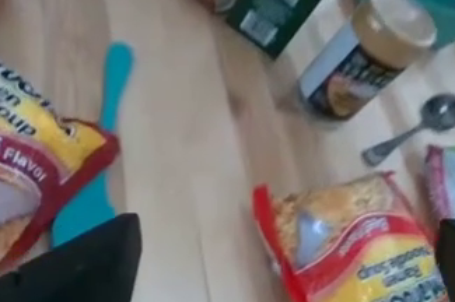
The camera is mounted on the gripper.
**With y measured upward from the image's bottom edge, which of the jar at (370,52) or the blue spatula at (87,210) comes first when sorting by y descending?**
The jar.

**Viewed upside down, would the jar at (370,52) look lower in the photo than the blue spatula at (87,210)?**
Yes.

**If someone wants to set a spoon beside the blue spatula at (87,210) on the side opposite the gripper, which side, left or right, in the camera's view should they use?**
Left.

**A vertical line sweeps across the photo from left to right. Which does it reach last, the jar at (370,52) or the blue spatula at (87,210)?**
The jar.

**If someone blew on the jar at (370,52) from the side facing away from the middle of the photo, which way would it drift in the image, left or right?**
Left.

